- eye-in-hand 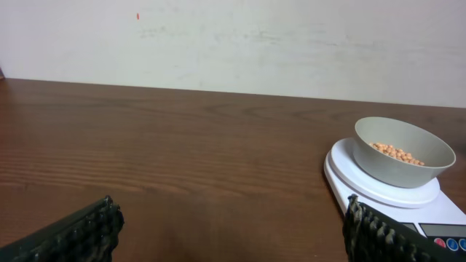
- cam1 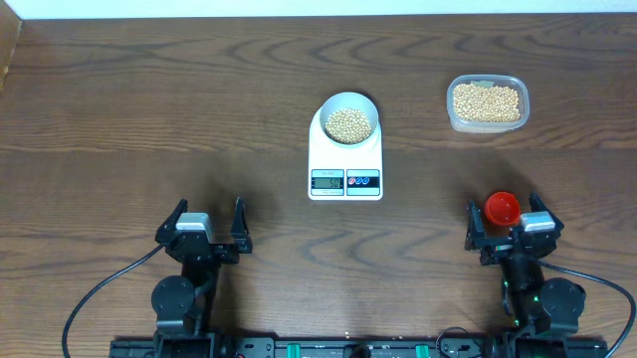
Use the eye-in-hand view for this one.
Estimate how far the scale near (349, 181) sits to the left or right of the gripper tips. It's 15.5 centimeters to the right.
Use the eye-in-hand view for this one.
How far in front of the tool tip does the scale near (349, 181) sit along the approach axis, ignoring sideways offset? I'd say 18.2 centimeters.
